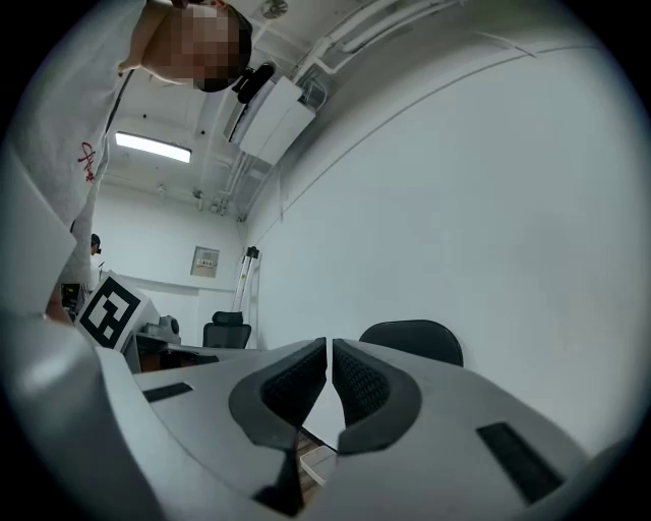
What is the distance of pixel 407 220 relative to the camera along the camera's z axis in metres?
0.64

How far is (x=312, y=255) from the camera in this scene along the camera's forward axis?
112.3 cm

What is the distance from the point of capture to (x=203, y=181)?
6.306 feet

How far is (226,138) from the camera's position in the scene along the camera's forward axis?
130.7cm

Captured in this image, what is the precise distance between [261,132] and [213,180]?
1.42 meters

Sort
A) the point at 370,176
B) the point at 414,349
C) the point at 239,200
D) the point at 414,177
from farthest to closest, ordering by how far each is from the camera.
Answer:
the point at 239,200
the point at 370,176
the point at 414,177
the point at 414,349

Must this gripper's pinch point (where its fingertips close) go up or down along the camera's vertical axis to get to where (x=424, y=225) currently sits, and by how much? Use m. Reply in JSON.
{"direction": "up", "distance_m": 0.202}

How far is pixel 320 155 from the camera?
1310mm

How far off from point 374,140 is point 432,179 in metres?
0.54

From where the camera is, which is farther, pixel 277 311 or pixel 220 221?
pixel 220 221

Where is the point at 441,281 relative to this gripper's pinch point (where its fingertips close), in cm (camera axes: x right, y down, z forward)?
(43.9, 2.4, 39.0)

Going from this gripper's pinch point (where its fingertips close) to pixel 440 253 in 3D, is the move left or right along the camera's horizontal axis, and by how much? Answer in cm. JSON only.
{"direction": "right", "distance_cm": 44.7}

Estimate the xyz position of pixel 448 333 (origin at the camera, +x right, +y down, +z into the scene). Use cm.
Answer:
(40.7, 24.3, 40.9)

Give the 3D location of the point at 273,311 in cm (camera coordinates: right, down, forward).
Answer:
(-54.1, 51.8, 147.4)

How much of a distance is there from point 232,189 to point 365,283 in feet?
8.78

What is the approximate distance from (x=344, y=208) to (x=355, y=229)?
193mm

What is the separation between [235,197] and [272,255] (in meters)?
1.71

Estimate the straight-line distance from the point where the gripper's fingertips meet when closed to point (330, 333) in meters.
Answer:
0.85

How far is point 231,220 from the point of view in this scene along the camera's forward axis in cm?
286.2

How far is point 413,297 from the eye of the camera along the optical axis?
56.8 cm

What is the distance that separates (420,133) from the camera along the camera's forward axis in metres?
0.60

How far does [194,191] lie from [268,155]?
1480 mm

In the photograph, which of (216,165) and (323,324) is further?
(216,165)

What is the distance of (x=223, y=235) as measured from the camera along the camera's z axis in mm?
2686

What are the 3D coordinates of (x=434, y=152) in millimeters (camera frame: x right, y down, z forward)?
(514, -516, 551)

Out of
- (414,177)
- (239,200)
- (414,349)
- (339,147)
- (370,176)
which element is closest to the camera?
(414,349)

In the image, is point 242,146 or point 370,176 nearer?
point 370,176
